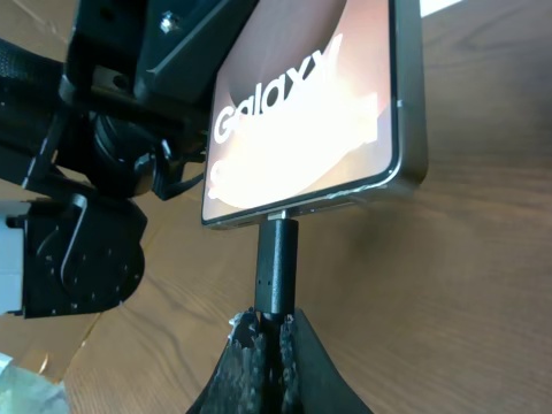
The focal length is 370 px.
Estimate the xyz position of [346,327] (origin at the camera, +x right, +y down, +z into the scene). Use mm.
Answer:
(62, 106, 331)

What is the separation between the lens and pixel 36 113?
0.182 m

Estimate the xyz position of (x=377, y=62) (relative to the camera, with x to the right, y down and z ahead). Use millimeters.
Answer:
(20, -28, 72)

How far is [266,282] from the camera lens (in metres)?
0.088

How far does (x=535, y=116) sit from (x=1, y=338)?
900mm

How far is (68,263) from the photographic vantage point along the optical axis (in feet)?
0.625

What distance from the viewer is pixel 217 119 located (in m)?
0.121

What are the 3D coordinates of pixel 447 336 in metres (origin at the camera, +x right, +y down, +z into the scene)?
(0.121, 0.091, 0.267)

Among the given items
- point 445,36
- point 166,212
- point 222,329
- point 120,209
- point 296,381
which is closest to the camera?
point 296,381

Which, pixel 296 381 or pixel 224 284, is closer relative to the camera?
pixel 296 381

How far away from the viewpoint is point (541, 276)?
0.249m

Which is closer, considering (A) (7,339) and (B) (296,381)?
(B) (296,381)

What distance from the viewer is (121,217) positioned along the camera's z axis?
7.90 inches

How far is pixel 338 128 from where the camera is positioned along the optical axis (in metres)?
0.077

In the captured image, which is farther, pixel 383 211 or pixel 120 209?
pixel 383 211

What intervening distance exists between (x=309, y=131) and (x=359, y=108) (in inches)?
0.54

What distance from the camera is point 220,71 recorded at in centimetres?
12.5

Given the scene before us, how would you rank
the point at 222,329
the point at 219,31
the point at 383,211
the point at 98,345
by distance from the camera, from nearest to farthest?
1. the point at 219,31
2. the point at 383,211
3. the point at 222,329
4. the point at 98,345

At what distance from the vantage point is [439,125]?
1.300 feet

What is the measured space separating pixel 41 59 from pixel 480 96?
1.252ft

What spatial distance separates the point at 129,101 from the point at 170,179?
5.3 cm

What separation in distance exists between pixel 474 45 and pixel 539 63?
0.098m

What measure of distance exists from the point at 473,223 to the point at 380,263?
0.278 ft
